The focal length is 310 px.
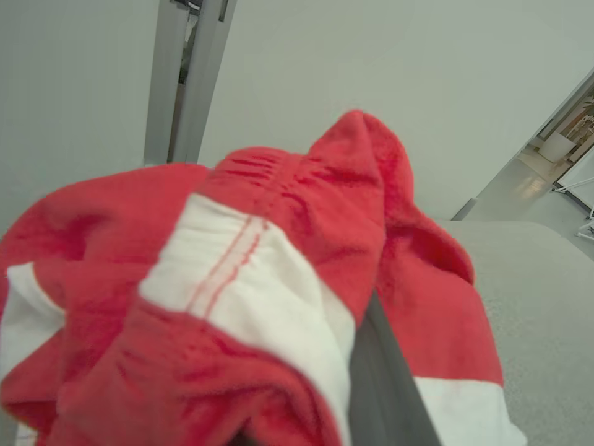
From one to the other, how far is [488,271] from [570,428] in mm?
191

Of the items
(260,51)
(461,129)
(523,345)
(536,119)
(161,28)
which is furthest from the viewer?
(536,119)

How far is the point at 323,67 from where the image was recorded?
48.5 cm

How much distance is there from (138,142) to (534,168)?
3.94 m

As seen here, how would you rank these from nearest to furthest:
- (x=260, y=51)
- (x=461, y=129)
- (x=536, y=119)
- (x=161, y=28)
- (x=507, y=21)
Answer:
(x=161, y=28), (x=260, y=51), (x=507, y=21), (x=461, y=129), (x=536, y=119)

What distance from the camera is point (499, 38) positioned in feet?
1.85

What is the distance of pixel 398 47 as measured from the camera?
504 mm

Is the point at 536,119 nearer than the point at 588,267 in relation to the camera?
No

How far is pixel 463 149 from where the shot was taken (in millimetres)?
786

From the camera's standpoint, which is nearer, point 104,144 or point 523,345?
point 523,345

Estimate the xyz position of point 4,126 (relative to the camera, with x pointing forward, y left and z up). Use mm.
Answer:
(386, 360, 119)

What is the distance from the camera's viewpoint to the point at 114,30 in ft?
1.18

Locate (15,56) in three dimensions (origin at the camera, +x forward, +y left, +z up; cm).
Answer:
(34.3, 31.1, 18.5)

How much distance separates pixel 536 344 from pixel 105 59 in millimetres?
591

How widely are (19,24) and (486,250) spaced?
25.09 inches

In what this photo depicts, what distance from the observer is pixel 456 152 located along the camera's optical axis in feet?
2.57

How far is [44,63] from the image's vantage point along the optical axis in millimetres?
358

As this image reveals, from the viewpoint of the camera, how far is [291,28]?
0.43m

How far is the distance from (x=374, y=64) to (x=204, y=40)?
0.28 metres

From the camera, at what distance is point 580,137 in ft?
10.01

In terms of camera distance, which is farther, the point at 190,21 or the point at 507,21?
the point at 507,21

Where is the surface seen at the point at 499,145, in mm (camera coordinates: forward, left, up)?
(840, -596, 230)

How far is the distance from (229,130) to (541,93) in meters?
0.82
